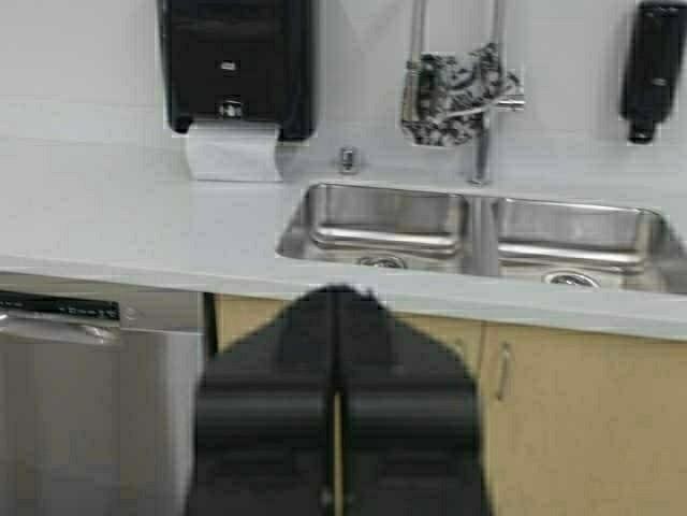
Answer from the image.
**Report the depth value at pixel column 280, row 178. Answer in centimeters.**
144 centimeters.

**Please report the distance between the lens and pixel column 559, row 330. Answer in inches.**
42 inches.

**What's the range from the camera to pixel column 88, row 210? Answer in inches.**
51 inches.

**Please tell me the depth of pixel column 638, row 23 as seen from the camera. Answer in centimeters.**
130 centimeters.

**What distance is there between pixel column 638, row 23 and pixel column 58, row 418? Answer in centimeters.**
129 centimeters.

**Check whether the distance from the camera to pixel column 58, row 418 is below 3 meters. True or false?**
True.

